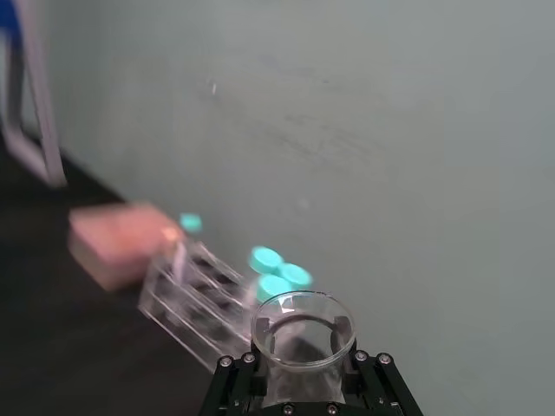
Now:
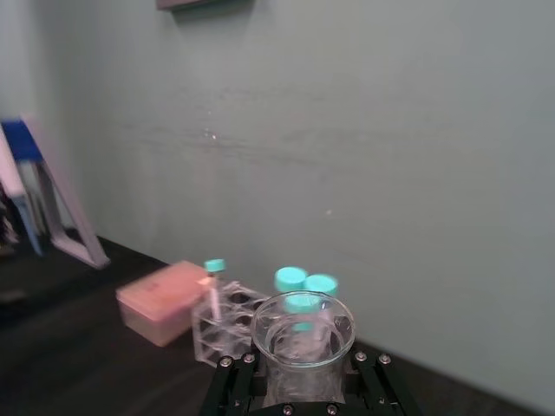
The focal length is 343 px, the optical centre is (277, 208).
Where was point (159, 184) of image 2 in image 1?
[137, 115]
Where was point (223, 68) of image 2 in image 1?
[248, 22]
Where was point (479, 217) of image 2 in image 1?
[441, 255]
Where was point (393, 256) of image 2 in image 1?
[349, 264]
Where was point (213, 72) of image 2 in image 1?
[237, 22]
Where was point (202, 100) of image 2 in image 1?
[214, 46]
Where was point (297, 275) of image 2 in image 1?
[272, 258]
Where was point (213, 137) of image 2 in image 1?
[213, 88]
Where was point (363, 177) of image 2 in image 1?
[349, 182]
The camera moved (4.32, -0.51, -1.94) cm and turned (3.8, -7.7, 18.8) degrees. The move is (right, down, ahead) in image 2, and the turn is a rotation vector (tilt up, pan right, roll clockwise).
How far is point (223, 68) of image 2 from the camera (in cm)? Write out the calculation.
Same point in image 1: (248, 22)
Lens distortion: small
Corrected for the turn = (248, 22) rotated by (-3.8, 7.7, -18.8) degrees = (241, 63)
Disparity in x = 241 - 223 = 18 px
Pixels from centre = 241 - 277 = -36 px
Depth = (focal length * move right - pixels from centre * move ahead) / disparity = (343 * 4.32 - (-36) * (-1.94)) / 18 = (1481.76 - 69.84) / 18 = 1411.92 / 18 = 78.4 cm
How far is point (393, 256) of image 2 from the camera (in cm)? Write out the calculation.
Same point in image 1: (349, 264)
Lens distortion: small
Corrected for the turn = (349, 264) rotated by (-3.8, 7.7, -18.8) degrees = (418, 255)
Disparity in x = 418 - 393 = 25 px
Pixels from centre = 418 - 277 = 141 px
Depth = (focal length * move right - pixels from centre * move ahead) / disparity = (343 * 4.32 - 141 * (-1.94)) / 25 = (1481.76 - (-273.54)) / 25 = 1755.3 / 25 = 70.2 cm
